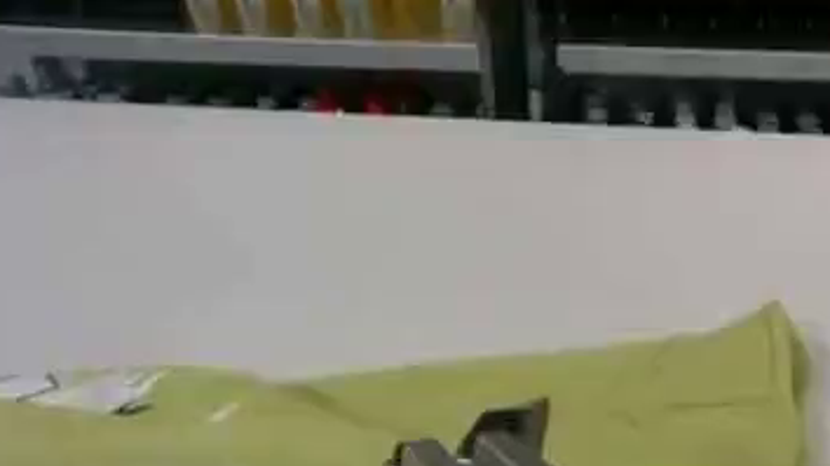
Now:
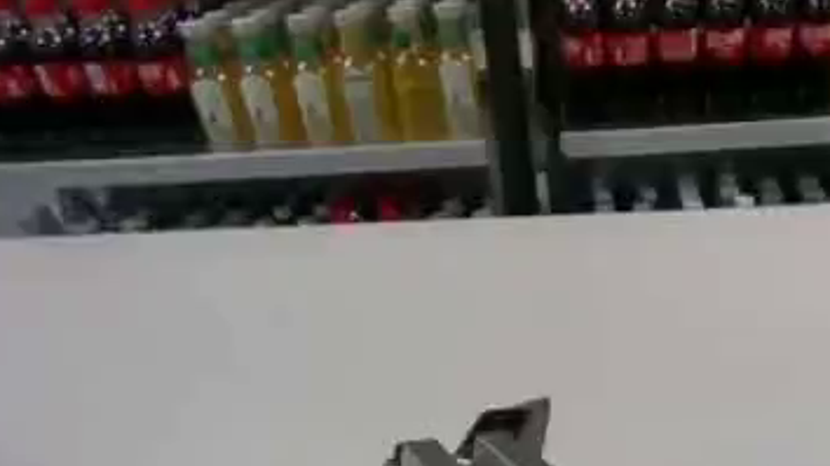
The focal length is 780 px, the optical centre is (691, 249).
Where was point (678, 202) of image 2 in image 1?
[674, 127]
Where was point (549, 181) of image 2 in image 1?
[543, 95]
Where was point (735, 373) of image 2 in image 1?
[712, 297]
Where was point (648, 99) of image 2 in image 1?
[651, 18]
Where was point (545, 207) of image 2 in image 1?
[537, 121]
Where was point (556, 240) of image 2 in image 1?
[543, 149]
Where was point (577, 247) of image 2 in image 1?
[564, 158]
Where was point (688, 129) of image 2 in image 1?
[689, 53]
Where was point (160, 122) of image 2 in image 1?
out of view
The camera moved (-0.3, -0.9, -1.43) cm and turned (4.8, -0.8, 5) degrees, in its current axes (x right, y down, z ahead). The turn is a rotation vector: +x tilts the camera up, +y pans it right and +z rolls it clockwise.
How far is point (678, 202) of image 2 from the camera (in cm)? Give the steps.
Match in image 1: (674, 127)
Lens distortion: small
Without the rotation = (674, 127) rotated by (-4.8, 0.8, -5) degrees = (677, 195)
Shift in y = 195 - 202 = -7 px, too small to triangulate
Estimated depth ~ 130.3 cm
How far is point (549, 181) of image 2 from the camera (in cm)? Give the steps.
Match in image 1: (543, 95)
Lens distortion: small
Without the rotation = (543, 95) rotated by (-4.8, 0.8, -5) degrees = (546, 175)
Shift in y = 175 - 181 = -6 px, too small to triangulate
Estimated depth ~ 113.3 cm
